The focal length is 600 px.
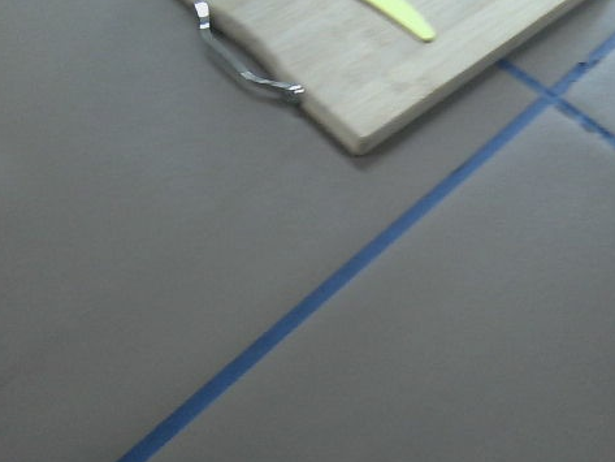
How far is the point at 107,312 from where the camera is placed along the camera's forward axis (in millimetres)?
326

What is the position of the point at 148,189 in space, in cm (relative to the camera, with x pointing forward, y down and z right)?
(36.8, -2.5, -9.5)

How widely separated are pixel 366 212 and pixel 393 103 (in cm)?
8.3

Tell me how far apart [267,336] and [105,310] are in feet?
0.284

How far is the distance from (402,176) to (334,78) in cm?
8.2

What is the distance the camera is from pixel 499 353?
323mm

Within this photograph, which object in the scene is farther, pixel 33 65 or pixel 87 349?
pixel 33 65

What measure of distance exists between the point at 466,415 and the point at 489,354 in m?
0.037

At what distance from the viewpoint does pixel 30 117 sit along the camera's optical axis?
39.7cm

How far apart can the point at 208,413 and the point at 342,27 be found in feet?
0.930

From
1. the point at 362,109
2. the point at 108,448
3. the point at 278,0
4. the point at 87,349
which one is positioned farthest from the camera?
the point at 278,0

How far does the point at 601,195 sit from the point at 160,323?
0.934 feet

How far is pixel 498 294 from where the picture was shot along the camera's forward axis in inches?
13.41

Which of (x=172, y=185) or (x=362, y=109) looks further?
(x=362, y=109)

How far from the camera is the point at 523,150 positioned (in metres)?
0.403

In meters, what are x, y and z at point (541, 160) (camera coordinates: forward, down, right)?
(0.398, -0.047, 0.157)

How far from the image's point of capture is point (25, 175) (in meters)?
0.372

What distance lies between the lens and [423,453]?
0.295m

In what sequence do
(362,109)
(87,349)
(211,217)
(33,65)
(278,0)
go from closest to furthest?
(87,349) < (211,217) < (362,109) < (33,65) < (278,0)

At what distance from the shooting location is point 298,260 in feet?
1.136

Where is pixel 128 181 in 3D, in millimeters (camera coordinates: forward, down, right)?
(371, -30, -108)

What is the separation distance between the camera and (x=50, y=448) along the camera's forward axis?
0.928 ft

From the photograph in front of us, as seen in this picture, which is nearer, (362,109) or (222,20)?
(362,109)
